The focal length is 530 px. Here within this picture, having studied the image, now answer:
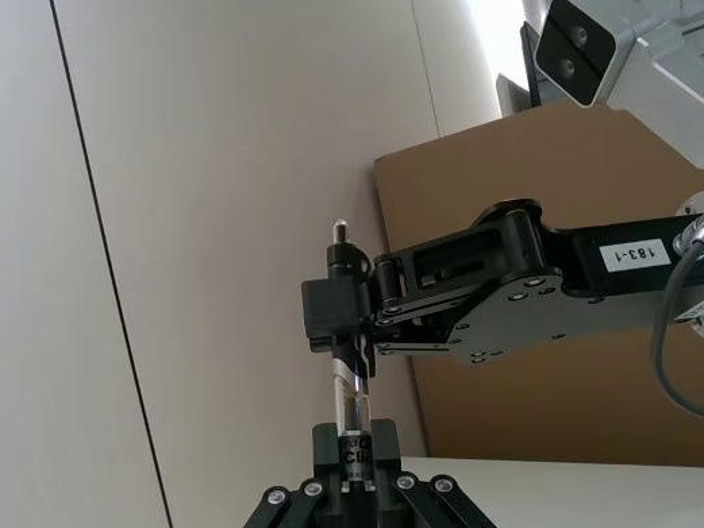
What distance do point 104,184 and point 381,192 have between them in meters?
0.600

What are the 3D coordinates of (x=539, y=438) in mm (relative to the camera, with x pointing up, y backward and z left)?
(-309, -955, -333)

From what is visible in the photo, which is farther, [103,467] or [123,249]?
[123,249]

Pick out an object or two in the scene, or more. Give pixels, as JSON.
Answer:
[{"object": "thin pen", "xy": [352, 407]}]

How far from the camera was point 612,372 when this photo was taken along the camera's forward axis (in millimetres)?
889

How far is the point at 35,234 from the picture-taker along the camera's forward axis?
0.477 metres

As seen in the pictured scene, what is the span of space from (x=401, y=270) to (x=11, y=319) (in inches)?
15.44

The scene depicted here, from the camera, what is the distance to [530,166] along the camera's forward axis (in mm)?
915

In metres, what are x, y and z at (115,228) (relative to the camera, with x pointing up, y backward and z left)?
(0.037, -0.549, 0.249)

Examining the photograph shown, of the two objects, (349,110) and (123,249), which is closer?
(123,249)

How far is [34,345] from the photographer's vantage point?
0.462 meters

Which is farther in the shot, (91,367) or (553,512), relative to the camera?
(553,512)

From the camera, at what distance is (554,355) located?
0.930 metres

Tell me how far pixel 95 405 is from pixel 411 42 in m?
1.136

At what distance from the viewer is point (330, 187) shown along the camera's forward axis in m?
0.911

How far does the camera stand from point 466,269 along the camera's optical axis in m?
0.216

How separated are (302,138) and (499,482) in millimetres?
612

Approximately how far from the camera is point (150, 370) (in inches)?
22.02
